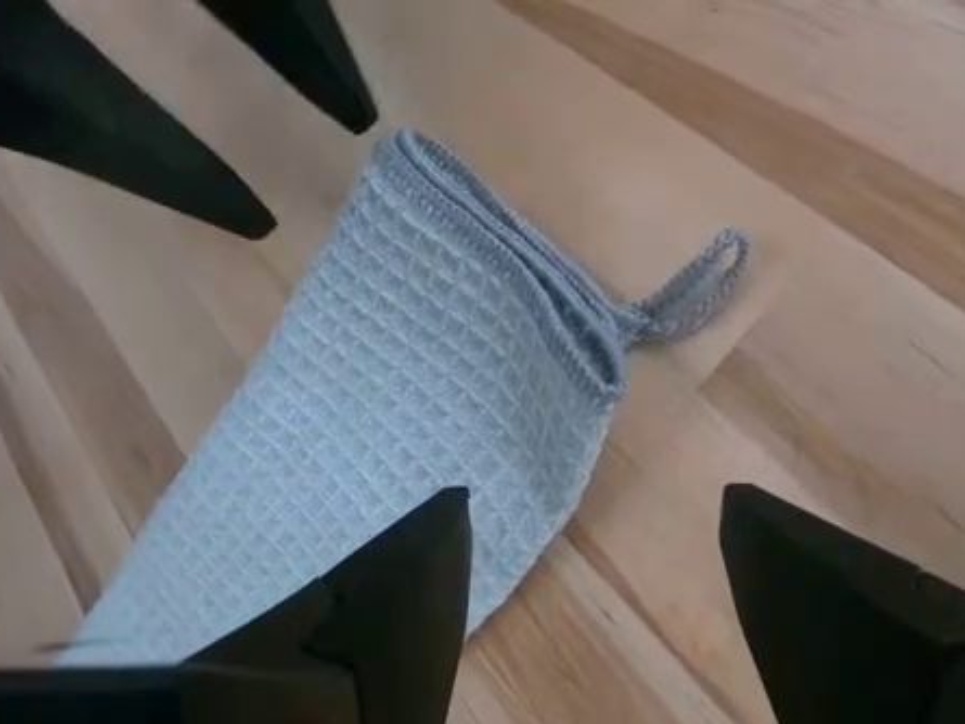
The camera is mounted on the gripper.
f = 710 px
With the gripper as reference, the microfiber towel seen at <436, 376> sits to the left.
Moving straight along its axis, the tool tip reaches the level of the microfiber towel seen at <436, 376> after 0.06 m.
